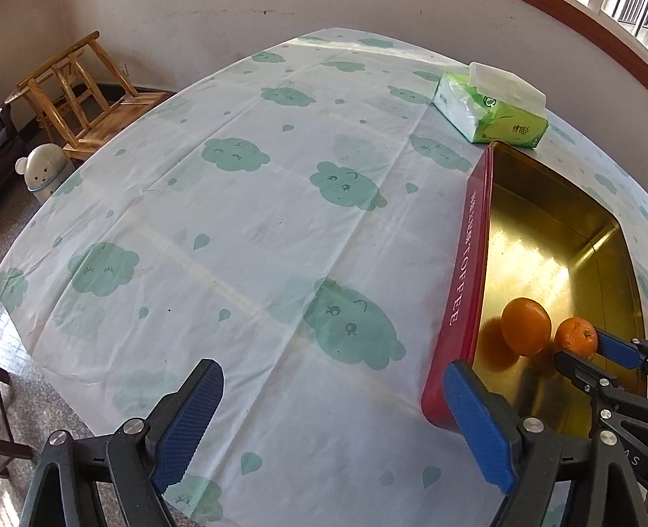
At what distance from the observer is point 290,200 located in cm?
22.8

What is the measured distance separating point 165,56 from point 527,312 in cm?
166.8

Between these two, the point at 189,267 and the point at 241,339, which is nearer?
the point at 241,339

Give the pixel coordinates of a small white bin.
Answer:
(41, 172)

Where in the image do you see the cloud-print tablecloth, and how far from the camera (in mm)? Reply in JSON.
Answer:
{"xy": [257, 221], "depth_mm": 215}

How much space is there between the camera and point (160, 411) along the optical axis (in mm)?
72

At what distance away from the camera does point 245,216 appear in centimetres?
21.7

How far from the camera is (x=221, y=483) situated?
0.403ft

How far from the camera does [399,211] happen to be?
23.1cm

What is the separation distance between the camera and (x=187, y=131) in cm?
27.3

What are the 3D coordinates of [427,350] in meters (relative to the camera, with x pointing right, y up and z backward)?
(0.064, -0.053, -0.173)

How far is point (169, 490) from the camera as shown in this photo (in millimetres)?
116

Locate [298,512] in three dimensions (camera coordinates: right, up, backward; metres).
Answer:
(-0.015, -0.129, -0.119)

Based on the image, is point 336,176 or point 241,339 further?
point 336,176

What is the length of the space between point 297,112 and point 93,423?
13.11 inches

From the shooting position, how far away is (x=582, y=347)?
14.4 cm

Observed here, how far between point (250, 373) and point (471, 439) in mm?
120

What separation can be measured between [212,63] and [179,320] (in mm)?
1292

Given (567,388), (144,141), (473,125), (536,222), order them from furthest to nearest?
(473,125), (144,141), (536,222), (567,388)
